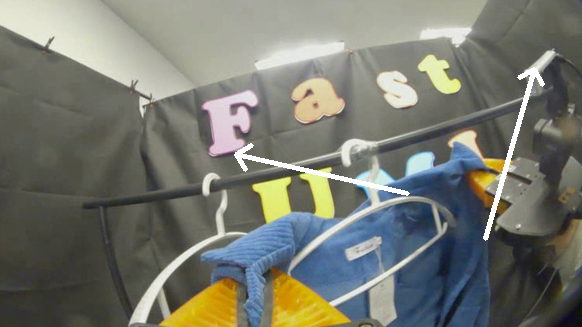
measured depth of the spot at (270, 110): 111 centimetres
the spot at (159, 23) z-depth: 172 centimetres
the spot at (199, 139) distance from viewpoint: 109 centimetres
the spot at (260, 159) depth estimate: 103 centimetres
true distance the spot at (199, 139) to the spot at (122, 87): 60 centimetres
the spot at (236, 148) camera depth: 105 centimetres
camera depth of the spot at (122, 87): 106 centimetres
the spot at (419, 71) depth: 99 centimetres
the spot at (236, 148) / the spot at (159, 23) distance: 183 centimetres
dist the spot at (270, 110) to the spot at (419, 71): 76 centimetres
